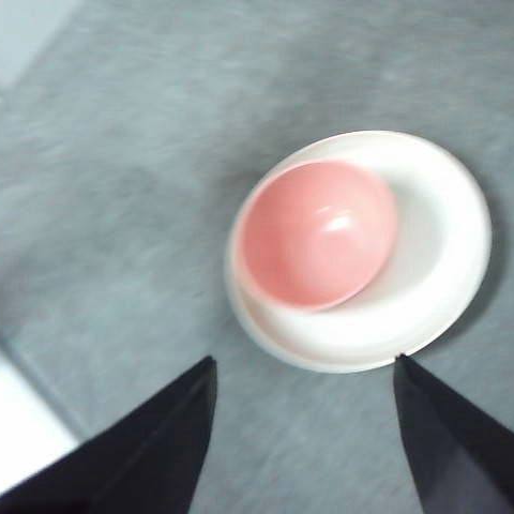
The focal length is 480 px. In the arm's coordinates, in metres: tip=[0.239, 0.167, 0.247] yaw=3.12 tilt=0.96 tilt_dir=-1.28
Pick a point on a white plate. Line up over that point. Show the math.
White plate: at (444, 258)
Where the gripper would land: (444, 469)
Offset right in the picture: about 0.022 m
Offset up in the picture: about 0.139 m
Picture right, in the arm's axes = (cos(yaw), sin(yaw)) = (cos(3.12), sin(3.12)) = (-1.000, 0.022)
Picture up, in the arm's axes = (-sin(yaw), cos(yaw)) = (-0.022, -1.000)
Move = offset right * picture right + offset up * picture up = 0.022 * (-1.000, 0.022) + 0.139 * (-0.022, -1.000) = (-0.025, -0.139) m
Target = tip + move = (0.239, 0.167) + (-0.025, -0.139) = (0.214, 0.028) m
Length of the move = sqrt((-0.025)^2 + (-0.139)^2) = 0.141 m
Lined up before the move (within 0.02 m)? 0.141 >= 0.02, so no
